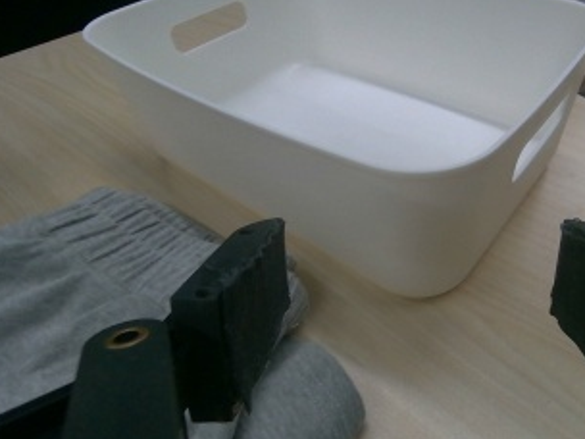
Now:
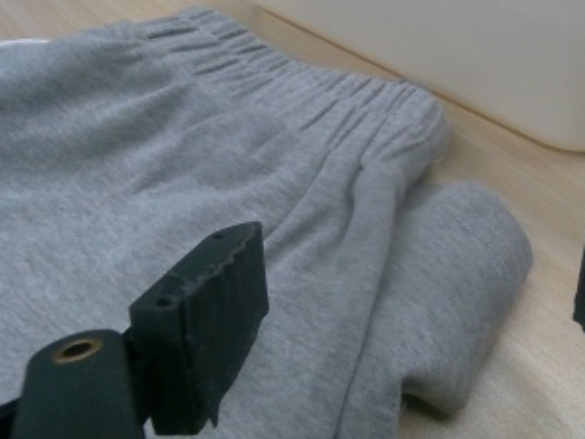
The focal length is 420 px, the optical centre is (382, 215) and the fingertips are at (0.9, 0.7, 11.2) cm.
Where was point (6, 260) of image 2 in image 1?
out of view
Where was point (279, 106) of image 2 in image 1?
[162, 289]
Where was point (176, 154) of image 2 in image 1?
[68, 340]
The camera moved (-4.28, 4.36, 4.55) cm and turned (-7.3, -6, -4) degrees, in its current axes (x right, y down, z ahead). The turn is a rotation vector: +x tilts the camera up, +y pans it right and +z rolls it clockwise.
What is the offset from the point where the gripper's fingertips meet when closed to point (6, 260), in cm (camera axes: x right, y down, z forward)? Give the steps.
Match in image 1: out of view, so can't triangulate
Depth by eye ≈ 14.5 cm
Right of the camera = (x − centre x) × depth / focal length = (6 − 382) × 14.5 / 420 = -13.0 cm
Down from the camera = (y − centre y) × depth / focal length = (260 − 215) × 14.5 / 420 = 1.6 cm
From the fingertips = (right, down, depth) − fingertips = (-13.0, 1.6, 14.5) − (0.9, 0.7, 11.2) = (-13.9, 0.9, 3.3) cm
Would the fingertips close on that exact spot? no
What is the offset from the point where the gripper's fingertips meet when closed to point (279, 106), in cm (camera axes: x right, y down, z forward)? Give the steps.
Match in image 1: (162, 289)
Lens distortion: small
Corrected for the turn = (162, 289) rotated by (7.3, 6, 4) degrees = (215, 220)
Parallax in y = 220 − 106 = 114 px
Pixels from centre = 220 − 215 = 5 px
Depth = (focal length × move down − pixels from centre × move ahead) / parallax = (420 × 4.36 − 5 × 4.55) / 114 = (1831.2 − 22.75) / 114 = 1808.45 / 114 = 15.9 cm
Right of the camera = (x − centre x) × depth / focal length = (279 − 382) × 15.9 / 420 = -3.9 cm
Down from the camera = (y − centre y) × depth / focal length = (106 − 215) × 15.9 / 420 = -4.1 cm
From the fingertips = (right, down, depth) − fingertips = (-3.9, -4.1, 15.9) − (0.9, 0.7, 11.2) = (-4.8, -4.8, 4.7) cm
Would the fingertips close on that exact spot? no
